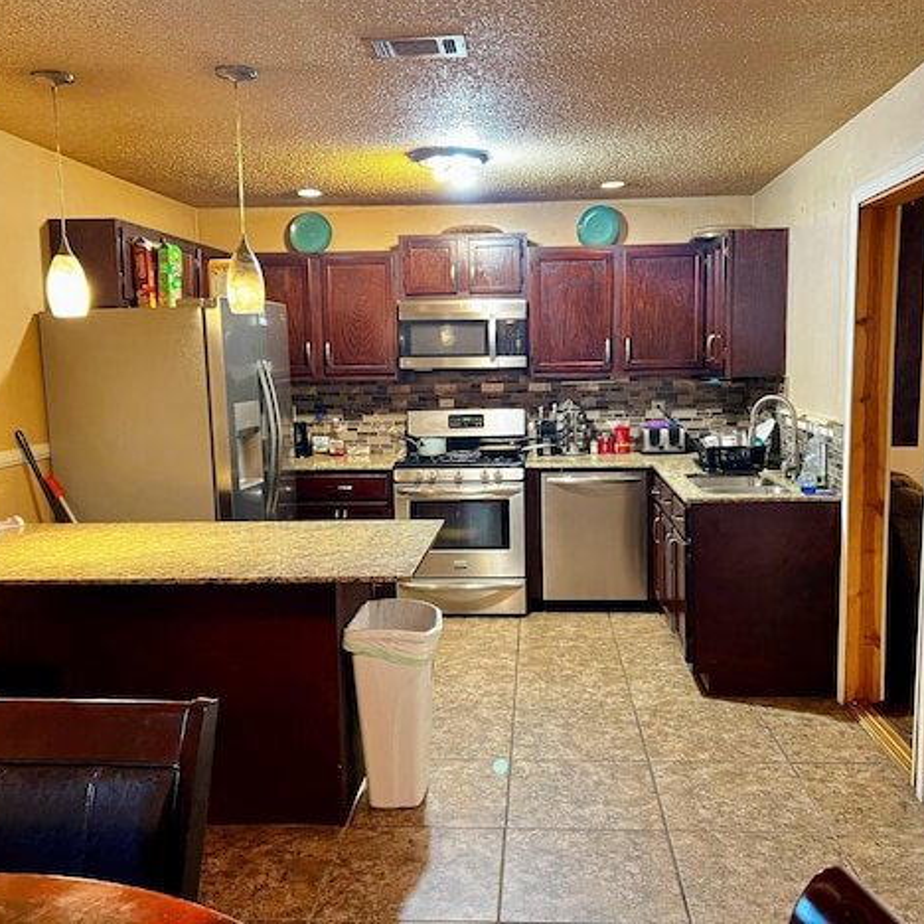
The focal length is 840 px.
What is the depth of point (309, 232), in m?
5.137
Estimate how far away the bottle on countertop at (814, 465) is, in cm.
375.2
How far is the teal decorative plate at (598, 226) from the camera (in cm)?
505.5
